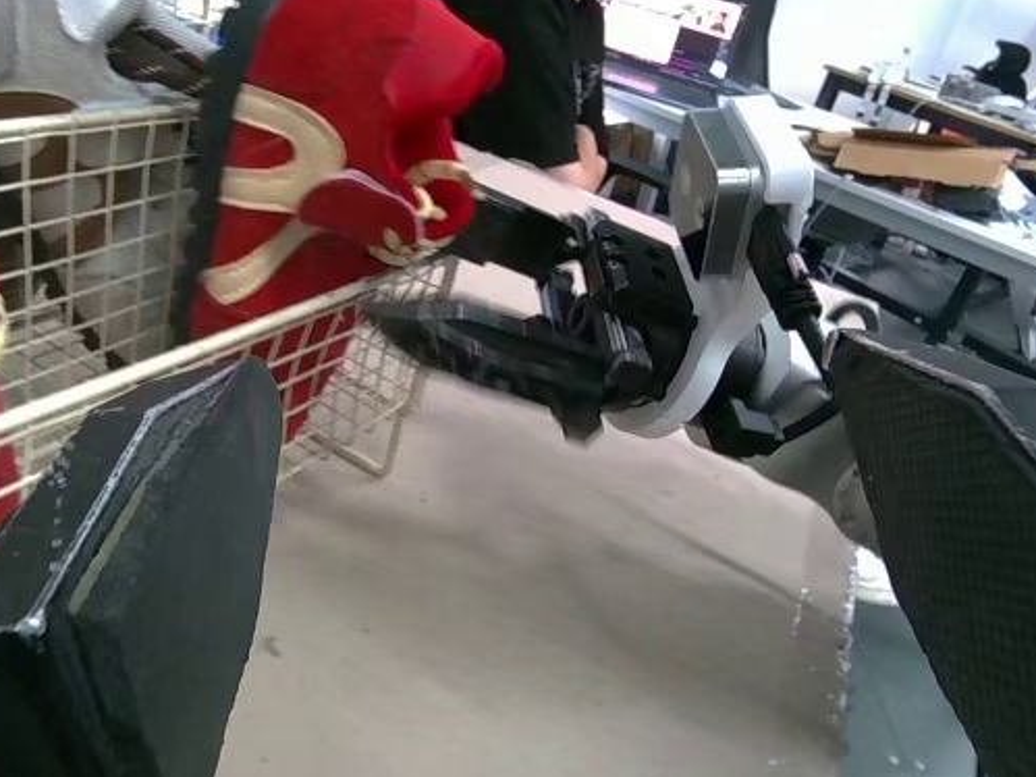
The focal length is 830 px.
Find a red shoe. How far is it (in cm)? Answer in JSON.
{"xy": [333, 183], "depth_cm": 22.6}
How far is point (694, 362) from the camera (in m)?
0.260
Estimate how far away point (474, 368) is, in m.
0.262
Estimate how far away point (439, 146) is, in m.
0.242
